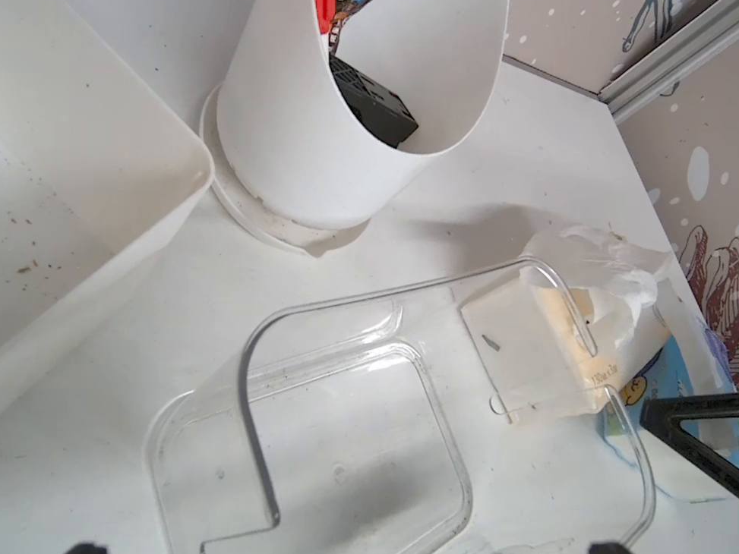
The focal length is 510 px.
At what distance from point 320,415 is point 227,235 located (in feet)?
0.344

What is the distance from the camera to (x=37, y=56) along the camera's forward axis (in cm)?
18.7

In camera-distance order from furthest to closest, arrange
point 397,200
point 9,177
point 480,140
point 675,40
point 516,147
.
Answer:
point 675,40
point 516,147
point 480,140
point 397,200
point 9,177

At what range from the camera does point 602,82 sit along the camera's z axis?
0.777 metres

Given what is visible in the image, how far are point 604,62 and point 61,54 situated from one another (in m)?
0.742

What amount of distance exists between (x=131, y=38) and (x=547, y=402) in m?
0.329

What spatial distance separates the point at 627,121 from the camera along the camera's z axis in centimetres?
77.7

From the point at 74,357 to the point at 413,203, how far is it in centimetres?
25.0

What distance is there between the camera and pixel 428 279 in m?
0.365

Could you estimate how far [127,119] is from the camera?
18.5 cm

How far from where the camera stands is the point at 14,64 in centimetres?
19.5

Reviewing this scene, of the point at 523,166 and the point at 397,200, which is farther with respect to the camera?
the point at 523,166

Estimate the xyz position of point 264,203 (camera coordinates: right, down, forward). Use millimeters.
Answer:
(-56, -37, 270)

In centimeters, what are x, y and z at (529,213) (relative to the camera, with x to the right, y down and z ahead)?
(14.9, -5.6, 48.4)

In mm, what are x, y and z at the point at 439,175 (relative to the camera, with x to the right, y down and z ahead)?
(57, -78, 424)

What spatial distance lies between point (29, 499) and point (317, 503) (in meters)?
0.123

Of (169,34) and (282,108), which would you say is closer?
(282,108)

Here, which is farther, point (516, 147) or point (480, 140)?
point (516, 147)

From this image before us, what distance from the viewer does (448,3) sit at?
0.268 m

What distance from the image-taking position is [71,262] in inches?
8.96

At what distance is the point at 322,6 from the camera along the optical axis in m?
0.208

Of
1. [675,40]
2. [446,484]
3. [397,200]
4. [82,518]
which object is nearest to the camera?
[82,518]

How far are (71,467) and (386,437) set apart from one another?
0.158m
